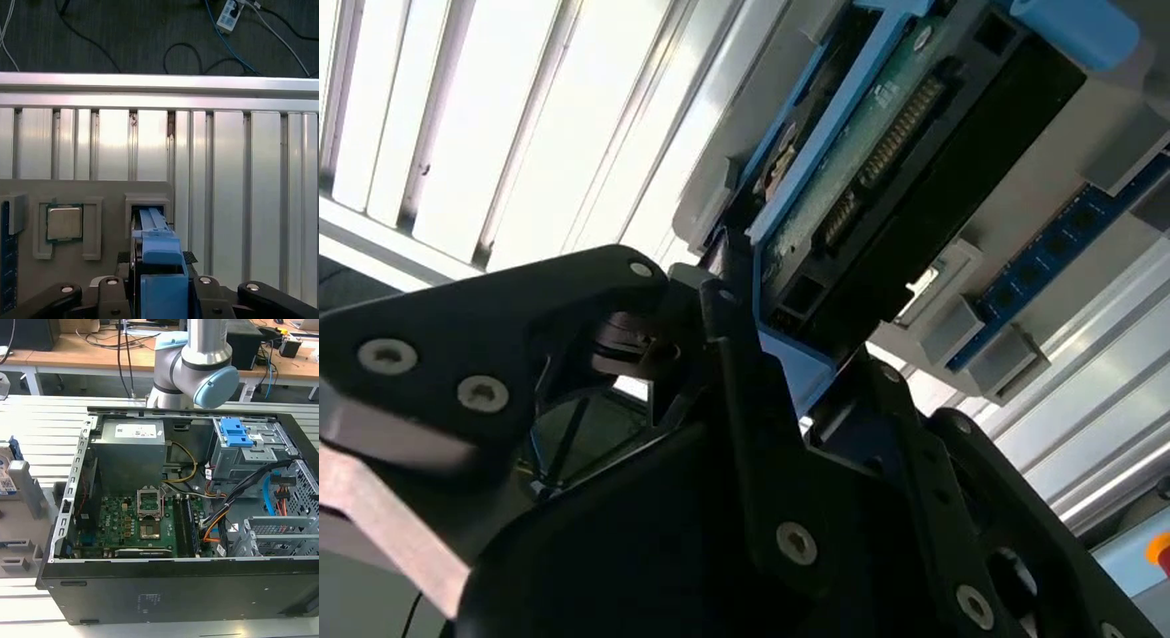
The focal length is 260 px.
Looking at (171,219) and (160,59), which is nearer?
(171,219)

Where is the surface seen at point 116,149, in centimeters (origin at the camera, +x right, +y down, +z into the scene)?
(-4.5, -1.1, 27.2)

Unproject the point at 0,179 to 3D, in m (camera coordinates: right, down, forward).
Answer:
(-0.159, 0.020, 0.251)

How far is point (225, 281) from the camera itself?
278 mm

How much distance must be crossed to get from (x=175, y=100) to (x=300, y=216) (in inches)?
7.14

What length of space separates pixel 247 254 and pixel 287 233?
0.158 ft

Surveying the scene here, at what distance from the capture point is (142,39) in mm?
1125

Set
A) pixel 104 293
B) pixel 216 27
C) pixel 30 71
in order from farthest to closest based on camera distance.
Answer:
pixel 216 27, pixel 30 71, pixel 104 293

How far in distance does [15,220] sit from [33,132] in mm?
90

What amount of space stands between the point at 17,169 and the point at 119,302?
219 mm

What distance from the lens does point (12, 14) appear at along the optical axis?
42.43 inches

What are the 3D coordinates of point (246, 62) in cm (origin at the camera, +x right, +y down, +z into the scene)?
(37.2, -41.7, 117.2)

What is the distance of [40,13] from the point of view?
1087 millimetres

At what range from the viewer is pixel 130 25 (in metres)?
1.121

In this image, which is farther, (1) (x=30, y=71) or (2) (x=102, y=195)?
(1) (x=30, y=71)

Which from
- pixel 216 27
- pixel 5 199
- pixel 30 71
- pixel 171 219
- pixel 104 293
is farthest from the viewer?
pixel 216 27

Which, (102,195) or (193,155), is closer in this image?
(102,195)

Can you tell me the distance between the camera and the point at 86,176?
26.6 centimetres

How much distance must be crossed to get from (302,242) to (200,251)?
0.110m

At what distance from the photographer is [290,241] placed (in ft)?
0.942

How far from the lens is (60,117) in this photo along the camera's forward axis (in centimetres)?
26.8

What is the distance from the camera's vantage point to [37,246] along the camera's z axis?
0.791ft

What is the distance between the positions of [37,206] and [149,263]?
0.538ft
